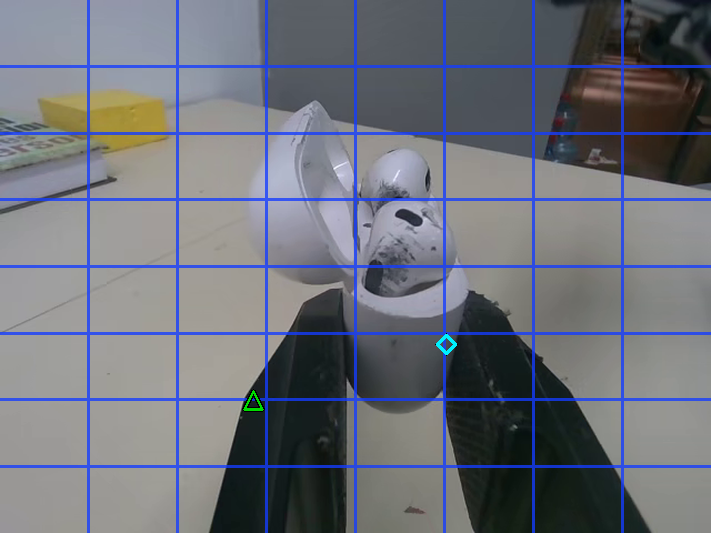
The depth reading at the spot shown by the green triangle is 0.064 metres.
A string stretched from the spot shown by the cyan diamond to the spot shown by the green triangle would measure 0.031 metres.
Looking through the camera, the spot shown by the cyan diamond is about 0.071 metres away.
